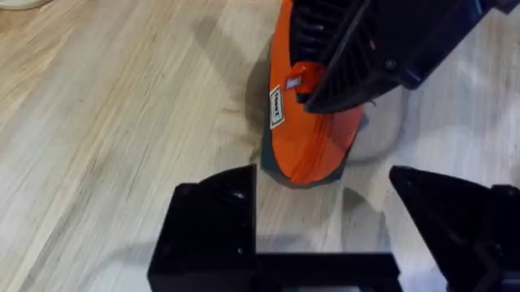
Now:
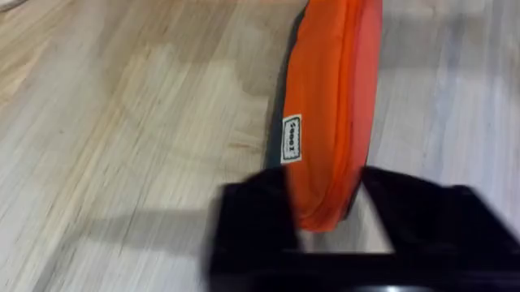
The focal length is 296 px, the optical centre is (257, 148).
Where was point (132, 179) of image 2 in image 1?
[139, 138]
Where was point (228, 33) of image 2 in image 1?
[223, 19]
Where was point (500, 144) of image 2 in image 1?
[477, 110]
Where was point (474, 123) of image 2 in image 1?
[451, 92]
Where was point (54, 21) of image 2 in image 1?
[77, 13]
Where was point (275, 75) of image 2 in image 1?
[263, 53]
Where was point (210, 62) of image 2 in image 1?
[207, 43]
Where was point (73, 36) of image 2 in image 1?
[93, 24]
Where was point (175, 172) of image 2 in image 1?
[175, 133]
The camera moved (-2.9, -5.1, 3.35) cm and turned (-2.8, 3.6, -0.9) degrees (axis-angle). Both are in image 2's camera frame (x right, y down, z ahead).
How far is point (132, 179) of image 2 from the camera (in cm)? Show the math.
Same point in image 1: (139, 138)
Lens distortion: small
Without the rotation = (139, 138) rotated by (2.8, -3.6, 0.9) degrees = (117, 121)
Disparity in y = 121 - 179 = -58 px
Pixels from centre = 121 - 148 = -27 px
Depth = (focal length * move down - pixels from centre * move ahead) / disparity = (296 * (-5.1) - (-27) * 3.35) / (-58) = (-1509.6 - (-90.45)) / (-58) = -1419.15 / (-58) = 24.5 cm
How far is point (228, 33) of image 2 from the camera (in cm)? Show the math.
Same point in image 1: (223, 19)
Lens distortion: small
Without the rotation = (223, 19) rotated by (2.8, -3.6, 0.9) degrees = (205, -1)
Disparity in y = -1 - 33 = -34 px
Pixels from centre = -1 - 148 = -149 px
Depth = (focal length * move down - pixels from centre * move ahead) / disparity = (296 * (-5.1) - (-149) * 3.35) / (-34) = (-1509.6 - (-499.15)) / (-34) = -1010.45 / (-34) = 29.7 cm
